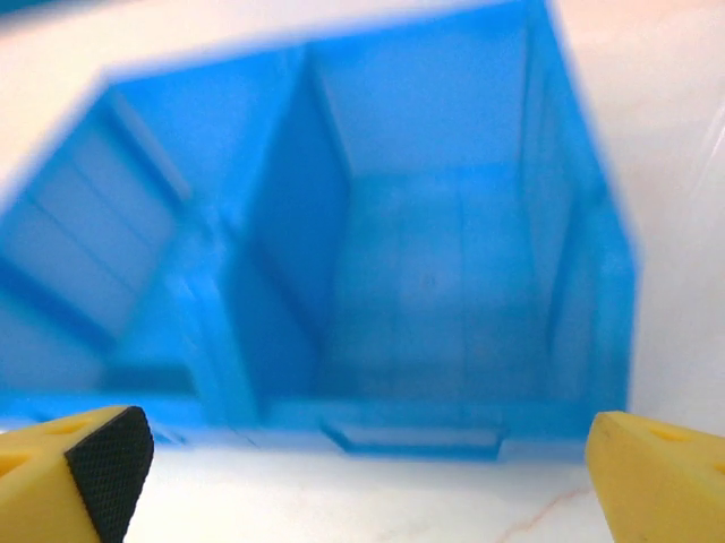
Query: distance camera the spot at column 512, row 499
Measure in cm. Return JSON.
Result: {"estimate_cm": 19.9}
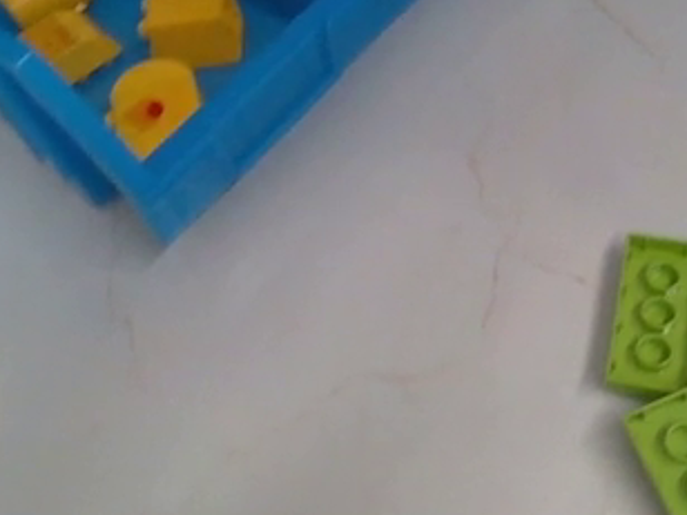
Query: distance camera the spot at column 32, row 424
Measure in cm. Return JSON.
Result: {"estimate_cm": 35.8}
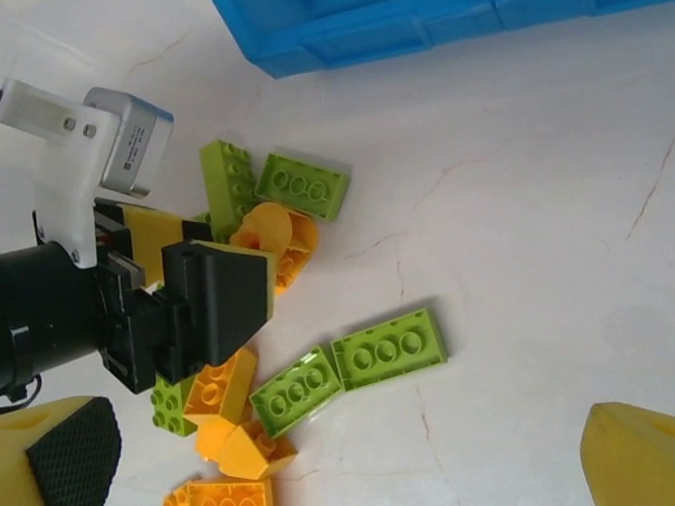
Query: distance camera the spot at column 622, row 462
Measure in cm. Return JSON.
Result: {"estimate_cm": 8.2}
